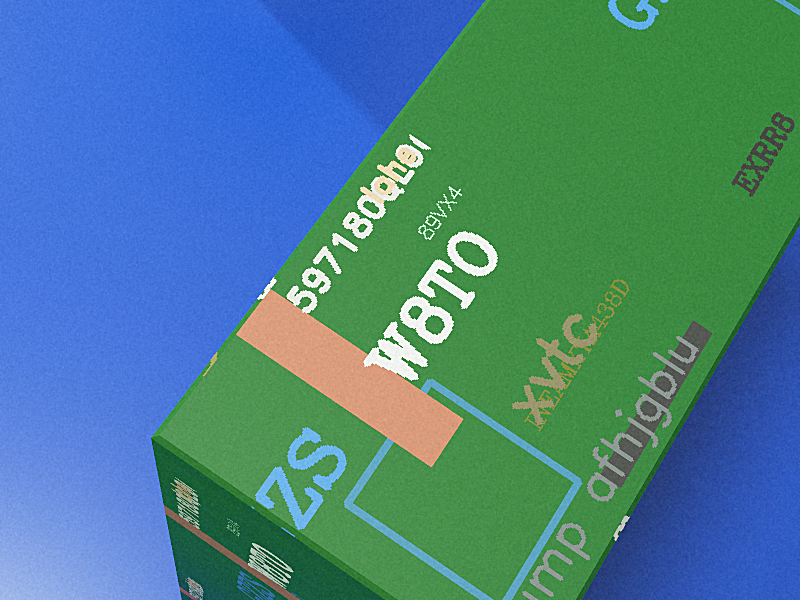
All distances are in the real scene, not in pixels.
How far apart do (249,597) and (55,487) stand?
0.142m

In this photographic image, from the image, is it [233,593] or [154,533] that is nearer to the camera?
[233,593]

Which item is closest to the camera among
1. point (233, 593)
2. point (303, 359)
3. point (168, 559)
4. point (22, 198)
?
point (303, 359)

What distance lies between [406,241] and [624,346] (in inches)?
1.36

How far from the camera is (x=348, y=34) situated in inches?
17.18

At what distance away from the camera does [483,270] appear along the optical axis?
183mm

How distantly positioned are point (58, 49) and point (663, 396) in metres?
0.298

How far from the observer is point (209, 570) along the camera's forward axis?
0.823ft

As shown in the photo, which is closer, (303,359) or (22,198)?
(303,359)

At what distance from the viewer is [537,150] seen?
190 millimetres

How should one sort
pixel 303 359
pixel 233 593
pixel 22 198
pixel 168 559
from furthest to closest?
1. pixel 22 198
2. pixel 168 559
3. pixel 233 593
4. pixel 303 359

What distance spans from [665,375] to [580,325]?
14 millimetres

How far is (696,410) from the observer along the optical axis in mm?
408

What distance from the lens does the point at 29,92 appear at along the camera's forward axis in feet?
1.354

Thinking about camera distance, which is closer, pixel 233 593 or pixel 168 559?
pixel 233 593

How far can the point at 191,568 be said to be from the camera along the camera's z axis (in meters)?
0.266

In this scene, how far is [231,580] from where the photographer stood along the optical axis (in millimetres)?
244

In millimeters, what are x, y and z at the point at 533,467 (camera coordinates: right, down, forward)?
(18, 23, 174)

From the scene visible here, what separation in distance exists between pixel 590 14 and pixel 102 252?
0.235 metres

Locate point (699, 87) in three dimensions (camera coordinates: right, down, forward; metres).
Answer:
(0.047, -0.033, 0.198)

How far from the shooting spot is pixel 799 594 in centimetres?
39.2

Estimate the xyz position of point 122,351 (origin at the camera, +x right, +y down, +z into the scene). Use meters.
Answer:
(-0.084, 0.016, 0.388)
